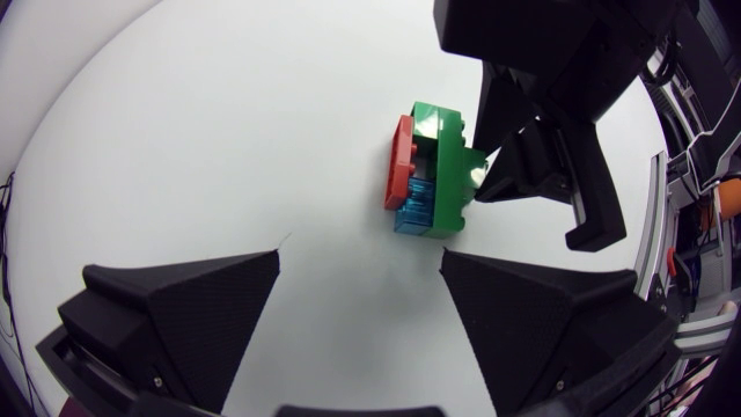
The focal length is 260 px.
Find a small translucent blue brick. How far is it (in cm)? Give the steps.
Location: (415, 214)
Edge pixels: (403, 204), (433, 209)
Span in the image = √((433 − 403)² + (209 − 204)²) = 30 px
Actual span ≈ 2.0 cm
Depth = focal length × actual span / span in the image = 260 × 2.0 / 30 = 17.3 cm
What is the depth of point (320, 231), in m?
0.18
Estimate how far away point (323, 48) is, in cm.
24.6
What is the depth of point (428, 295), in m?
0.17
